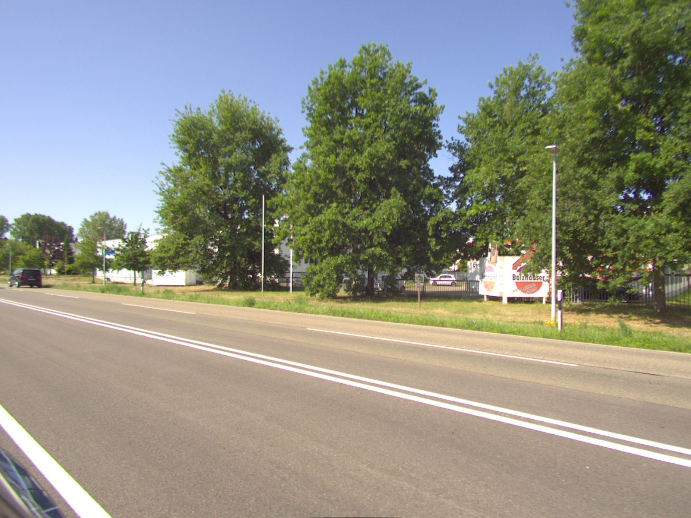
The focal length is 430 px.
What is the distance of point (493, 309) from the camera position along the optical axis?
19.2m

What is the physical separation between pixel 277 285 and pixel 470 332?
2550cm

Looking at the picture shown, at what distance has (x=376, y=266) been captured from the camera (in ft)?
72.0

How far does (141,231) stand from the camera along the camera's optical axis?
49.5m

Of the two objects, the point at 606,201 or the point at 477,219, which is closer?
the point at 606,201

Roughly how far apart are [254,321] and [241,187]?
2140 cm

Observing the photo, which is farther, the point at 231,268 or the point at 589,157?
the point at 231,268

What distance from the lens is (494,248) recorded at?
73.8 ft

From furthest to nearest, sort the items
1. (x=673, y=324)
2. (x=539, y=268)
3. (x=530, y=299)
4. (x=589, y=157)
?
1. (x=530, y=299)
2. (x=539, y=268)
3. (x=589, y=157)
4. (x=673, y=324)

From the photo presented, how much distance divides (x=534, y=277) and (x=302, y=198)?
518 inches

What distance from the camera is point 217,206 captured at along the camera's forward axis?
3201 cm

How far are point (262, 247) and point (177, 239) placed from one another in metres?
6.94

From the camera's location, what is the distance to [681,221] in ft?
42.4

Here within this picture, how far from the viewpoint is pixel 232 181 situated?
3651 centimetres

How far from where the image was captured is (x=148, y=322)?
11932 mm

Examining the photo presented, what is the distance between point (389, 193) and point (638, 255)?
45.1ft

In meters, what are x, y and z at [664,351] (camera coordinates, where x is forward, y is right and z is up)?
(8.31, 6.26, -1.77)

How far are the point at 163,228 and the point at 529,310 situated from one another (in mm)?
29715

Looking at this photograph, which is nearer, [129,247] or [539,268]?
[539,268]

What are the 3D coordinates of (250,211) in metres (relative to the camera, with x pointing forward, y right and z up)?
(39.38, -8.60, 4.23)

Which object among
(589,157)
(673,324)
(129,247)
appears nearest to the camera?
(673,324)

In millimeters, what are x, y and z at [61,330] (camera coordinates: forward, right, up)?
(10401, -6720, -1633)

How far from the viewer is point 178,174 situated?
1345 inches
